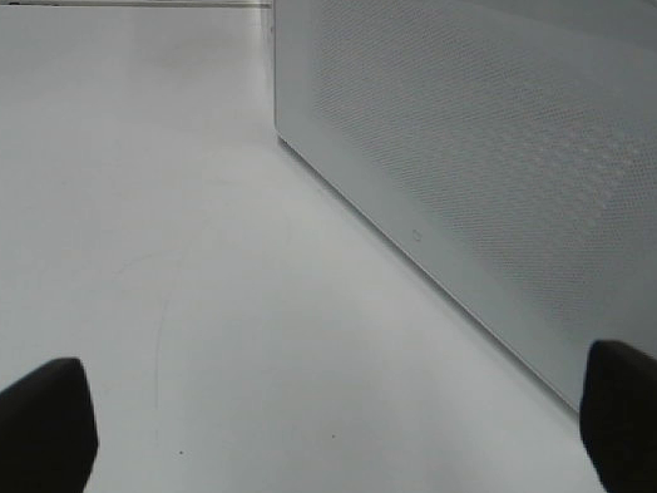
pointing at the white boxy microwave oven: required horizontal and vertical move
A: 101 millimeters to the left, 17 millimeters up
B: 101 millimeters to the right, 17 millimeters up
B
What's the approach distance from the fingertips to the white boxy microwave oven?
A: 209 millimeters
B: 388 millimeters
A
